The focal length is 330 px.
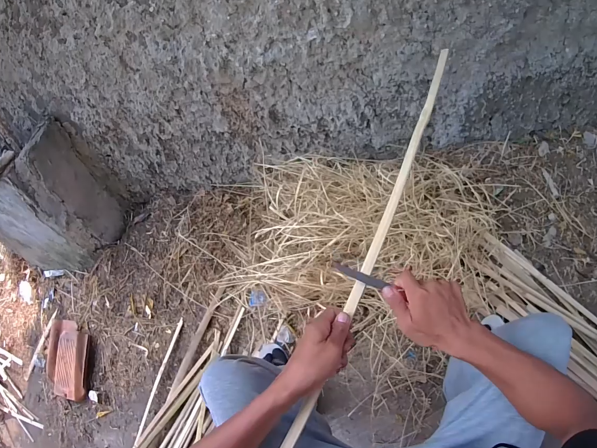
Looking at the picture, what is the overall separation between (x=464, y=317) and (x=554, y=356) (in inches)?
6.28

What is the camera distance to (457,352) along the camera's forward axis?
0.356 metres

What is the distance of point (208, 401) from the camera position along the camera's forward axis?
16.77 inches

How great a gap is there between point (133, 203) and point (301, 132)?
0.793m

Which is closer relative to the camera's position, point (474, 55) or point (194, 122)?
point (474, 55)

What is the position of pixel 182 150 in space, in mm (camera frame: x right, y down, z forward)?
(-407, -247, 1059)

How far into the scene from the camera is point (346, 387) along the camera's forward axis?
32.02 inches

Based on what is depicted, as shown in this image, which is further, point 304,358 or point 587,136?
point 587,136

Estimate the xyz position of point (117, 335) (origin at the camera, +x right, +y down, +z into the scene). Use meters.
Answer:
(-0.672, 0.426, 1.023)

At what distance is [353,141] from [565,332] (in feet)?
2.811

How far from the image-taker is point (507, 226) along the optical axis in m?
0.916

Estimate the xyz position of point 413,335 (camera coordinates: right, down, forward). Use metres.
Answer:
(0.146, 0.148, 0.387)

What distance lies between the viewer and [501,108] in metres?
0.932

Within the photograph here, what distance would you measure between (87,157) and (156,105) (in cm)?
39.4

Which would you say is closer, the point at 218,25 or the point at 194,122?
the point at 218,25

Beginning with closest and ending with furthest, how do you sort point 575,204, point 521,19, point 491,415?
point 491,415 < point 521,19 < point 575,204

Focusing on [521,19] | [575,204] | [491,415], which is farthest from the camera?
[575,204]

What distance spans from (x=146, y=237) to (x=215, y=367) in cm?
85.2

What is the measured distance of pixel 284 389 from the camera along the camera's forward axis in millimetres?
357

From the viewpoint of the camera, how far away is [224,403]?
413mm

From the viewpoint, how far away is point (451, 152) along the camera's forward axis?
41.30 inches

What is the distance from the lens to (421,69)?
812mm

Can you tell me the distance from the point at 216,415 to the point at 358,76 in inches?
35.06
